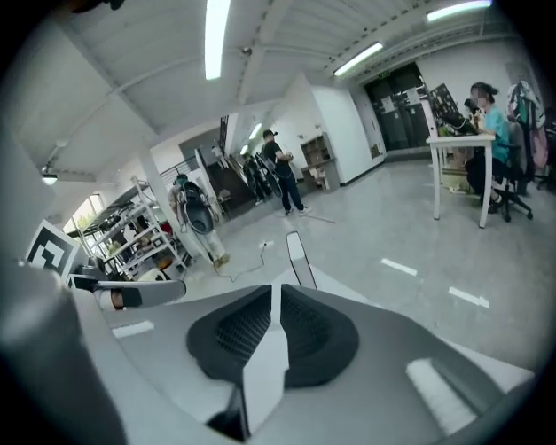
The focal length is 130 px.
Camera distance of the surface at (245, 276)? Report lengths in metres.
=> About 1.49 m
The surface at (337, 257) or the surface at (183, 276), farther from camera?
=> The surface at (183, 276)
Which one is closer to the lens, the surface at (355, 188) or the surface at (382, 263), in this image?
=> The surface at (382, 263)
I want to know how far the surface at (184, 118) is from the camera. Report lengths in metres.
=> About 2.16 m
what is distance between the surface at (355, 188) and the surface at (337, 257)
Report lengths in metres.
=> About 2.07 m
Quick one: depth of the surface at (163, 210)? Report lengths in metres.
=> About 2.38 m
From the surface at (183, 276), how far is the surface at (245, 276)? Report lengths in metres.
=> About 1.51 m
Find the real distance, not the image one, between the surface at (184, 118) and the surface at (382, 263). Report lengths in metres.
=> About 4.10 m
